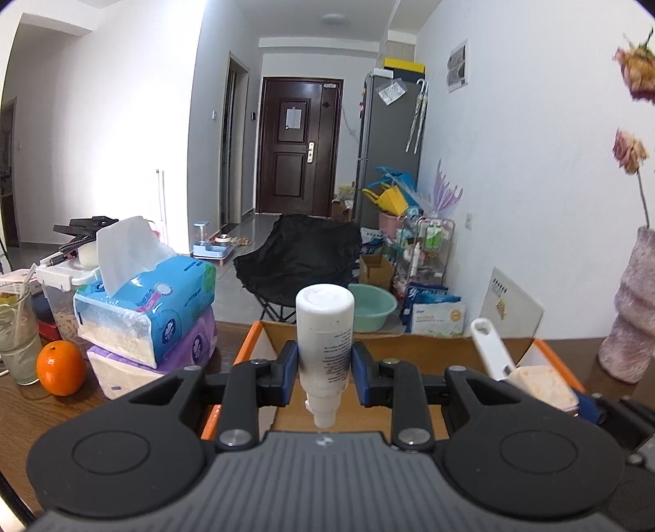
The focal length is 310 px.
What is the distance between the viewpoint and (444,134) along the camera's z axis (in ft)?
6.525

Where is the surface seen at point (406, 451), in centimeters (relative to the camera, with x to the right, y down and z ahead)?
(1.7, 3.8, 5.6)

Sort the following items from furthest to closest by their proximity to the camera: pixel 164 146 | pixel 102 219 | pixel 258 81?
1. pixel 258 81
2. pixel 164 146
3. pixel 102 219

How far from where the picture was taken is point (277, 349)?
1.043ft

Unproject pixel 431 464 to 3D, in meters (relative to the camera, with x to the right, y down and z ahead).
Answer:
(0.021, 0.038, 0.049)

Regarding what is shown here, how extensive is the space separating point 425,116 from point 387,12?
1.406m

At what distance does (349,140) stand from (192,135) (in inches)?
100.47

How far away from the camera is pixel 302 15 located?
2.648 meters

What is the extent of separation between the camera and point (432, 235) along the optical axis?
1.704m

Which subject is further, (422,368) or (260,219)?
(260,219)

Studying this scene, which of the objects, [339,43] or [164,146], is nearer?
[164,146]

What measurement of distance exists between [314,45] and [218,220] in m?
2.785

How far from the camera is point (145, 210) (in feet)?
7.668

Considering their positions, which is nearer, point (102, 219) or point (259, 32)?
point (102, 219)

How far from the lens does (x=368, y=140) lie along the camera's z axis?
259.1 cm

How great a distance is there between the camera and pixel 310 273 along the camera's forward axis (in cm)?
151.7

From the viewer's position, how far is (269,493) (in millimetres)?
43

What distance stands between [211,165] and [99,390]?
9.636ft

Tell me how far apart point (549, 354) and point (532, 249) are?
936mm

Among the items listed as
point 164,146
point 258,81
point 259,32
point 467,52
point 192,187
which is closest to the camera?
point 467,52

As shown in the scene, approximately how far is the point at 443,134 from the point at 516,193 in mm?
1148

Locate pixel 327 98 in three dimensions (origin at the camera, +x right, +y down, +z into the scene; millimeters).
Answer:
(15, -2537, 3935)

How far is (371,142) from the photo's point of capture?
2594mm
